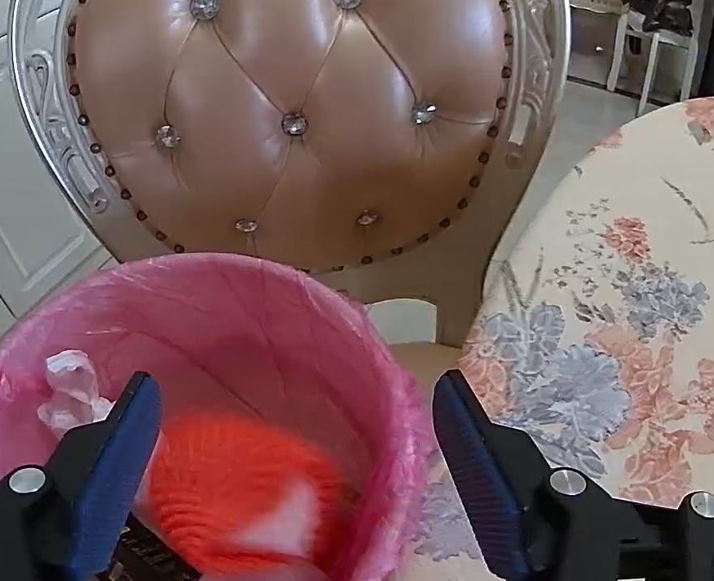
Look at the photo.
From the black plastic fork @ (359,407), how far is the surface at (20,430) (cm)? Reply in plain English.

I can't spot any black plastic fork.

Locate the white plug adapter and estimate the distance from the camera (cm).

No white plug adapter in view, so I can't say.

